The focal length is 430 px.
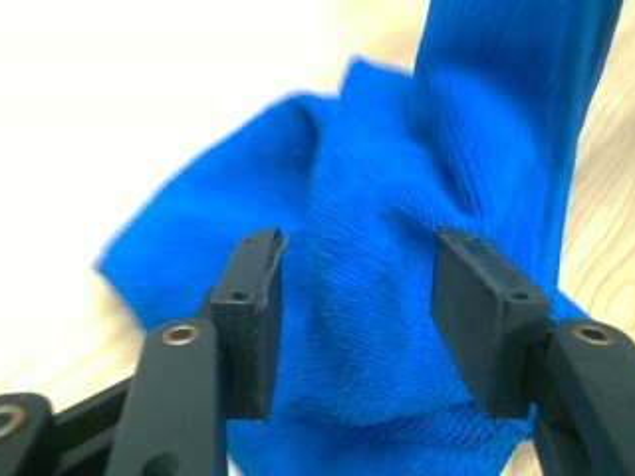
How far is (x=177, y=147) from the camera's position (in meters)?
0.207

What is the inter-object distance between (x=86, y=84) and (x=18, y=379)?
0.530 feet

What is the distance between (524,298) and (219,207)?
0.396 feet

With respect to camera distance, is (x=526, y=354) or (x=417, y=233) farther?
(x=417, y=233)

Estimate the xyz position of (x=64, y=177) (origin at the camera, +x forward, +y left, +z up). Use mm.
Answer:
(192, 114, 27)

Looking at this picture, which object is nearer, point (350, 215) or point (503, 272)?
point (503, 272)

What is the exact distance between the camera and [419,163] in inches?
5.59

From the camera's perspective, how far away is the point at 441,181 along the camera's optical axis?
14.0 centimetres

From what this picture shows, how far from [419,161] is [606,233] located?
0.351ft

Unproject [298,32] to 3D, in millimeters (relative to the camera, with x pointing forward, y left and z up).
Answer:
(273, 12, 131)

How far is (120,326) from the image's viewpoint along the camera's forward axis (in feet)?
0.498

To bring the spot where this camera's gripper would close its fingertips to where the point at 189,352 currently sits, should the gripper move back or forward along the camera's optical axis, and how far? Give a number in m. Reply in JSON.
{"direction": "back", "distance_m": 0.049}

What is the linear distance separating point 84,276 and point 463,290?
0.142m

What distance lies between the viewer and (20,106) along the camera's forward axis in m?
0.219

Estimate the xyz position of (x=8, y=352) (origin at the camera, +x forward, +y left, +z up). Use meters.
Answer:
(0.145, 0.105, -0.039)

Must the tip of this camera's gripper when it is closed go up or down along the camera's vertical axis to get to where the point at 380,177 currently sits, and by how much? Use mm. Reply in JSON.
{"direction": "up", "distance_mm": 26}

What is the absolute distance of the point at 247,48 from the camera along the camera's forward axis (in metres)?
0.260

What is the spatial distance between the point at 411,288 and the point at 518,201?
51mm

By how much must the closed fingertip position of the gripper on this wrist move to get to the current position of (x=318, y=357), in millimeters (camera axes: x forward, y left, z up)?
(5, 8, -25)

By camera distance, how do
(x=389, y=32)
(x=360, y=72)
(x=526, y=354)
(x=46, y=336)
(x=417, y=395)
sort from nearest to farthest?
(x=526, y=354) < (x=417, y=395) < (x=46, y=336) < (x=360, y=72) < (x=389, y=32)

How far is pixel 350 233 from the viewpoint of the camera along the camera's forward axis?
0.124 meters

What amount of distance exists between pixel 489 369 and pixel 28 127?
0.761 ft

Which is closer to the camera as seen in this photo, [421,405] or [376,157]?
[421,405]

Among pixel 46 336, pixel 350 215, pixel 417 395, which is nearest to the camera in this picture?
pixel 417 395

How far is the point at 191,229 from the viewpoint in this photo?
15.9cm

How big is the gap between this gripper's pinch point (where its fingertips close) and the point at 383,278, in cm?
1.1

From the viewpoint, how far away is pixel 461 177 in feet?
0.447
